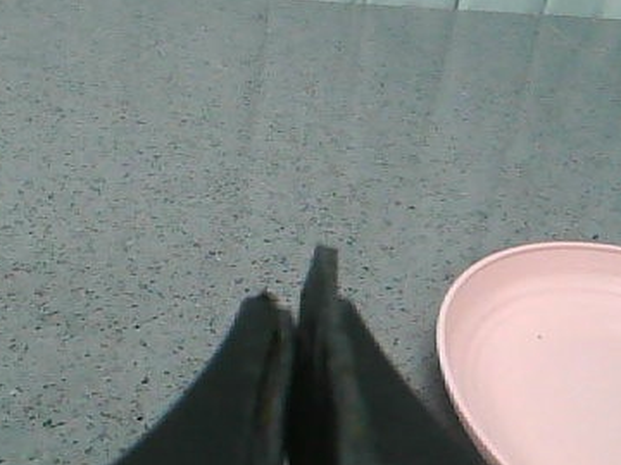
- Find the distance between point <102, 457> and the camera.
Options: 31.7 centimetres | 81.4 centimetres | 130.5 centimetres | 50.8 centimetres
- 31.7 centimetres
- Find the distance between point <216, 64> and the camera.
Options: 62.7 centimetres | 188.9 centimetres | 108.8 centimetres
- 62.7 centimetres
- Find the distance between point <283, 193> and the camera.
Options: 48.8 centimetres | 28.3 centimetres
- 48.8 centimetres
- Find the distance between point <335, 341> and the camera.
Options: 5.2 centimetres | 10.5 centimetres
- 10.5 centimetres
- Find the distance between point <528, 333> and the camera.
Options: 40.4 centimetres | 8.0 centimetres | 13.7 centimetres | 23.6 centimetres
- 40.4 centimetres
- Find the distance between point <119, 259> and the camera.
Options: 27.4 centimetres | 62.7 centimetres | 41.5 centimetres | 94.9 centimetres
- 41.5 centimetres
